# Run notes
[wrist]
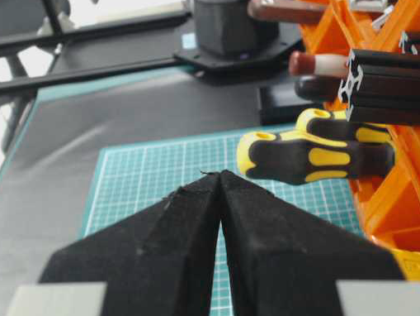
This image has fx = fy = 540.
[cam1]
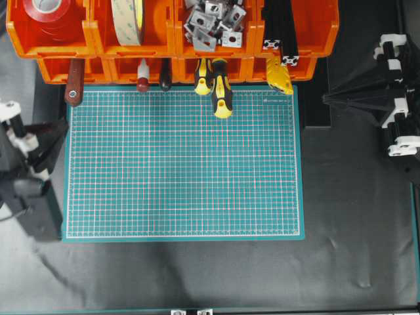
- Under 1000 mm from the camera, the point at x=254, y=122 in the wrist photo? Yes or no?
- yes
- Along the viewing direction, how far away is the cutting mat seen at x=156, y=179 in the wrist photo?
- ~547 mm
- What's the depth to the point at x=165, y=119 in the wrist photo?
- ~630 mm
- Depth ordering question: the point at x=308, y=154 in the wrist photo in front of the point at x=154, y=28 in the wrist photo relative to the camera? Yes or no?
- yes
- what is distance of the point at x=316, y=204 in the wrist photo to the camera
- ~491 mm
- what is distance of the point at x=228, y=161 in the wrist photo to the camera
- ~553 mm
